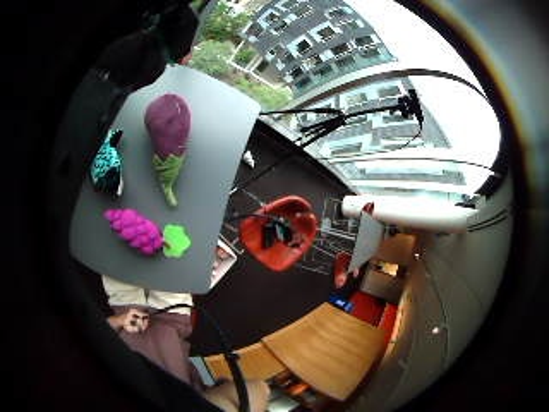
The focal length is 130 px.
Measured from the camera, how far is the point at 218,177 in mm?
267

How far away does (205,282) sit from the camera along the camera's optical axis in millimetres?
257

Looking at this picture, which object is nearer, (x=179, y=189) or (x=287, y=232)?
(x=179, y=189)

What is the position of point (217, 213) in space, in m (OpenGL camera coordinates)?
(-0.138, -0.034, -0.273)

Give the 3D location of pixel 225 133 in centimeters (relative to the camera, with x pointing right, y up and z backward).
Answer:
(-12.0, 14.9, -26.2)

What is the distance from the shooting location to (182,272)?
225 mm

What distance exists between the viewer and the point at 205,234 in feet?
0.848

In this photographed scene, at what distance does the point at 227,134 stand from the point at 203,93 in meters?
0.119

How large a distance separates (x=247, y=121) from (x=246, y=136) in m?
0.042

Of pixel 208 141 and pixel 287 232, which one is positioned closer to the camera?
pixel 208 141

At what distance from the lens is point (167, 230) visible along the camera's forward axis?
20.5cm

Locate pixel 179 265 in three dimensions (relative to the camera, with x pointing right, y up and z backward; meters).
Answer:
(-0.221, -0.149, -0.221)

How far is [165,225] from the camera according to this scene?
0.204 meters

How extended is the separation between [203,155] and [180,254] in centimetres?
22.1

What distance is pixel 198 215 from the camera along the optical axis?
0.247m

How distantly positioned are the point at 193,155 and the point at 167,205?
0.372 ft

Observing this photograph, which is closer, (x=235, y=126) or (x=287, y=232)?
(x=235, y=126)

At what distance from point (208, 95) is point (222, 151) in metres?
0.144

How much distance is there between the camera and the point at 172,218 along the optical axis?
0.697 feet

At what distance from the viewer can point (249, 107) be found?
28.6 centimetres

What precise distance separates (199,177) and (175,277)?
237 mm
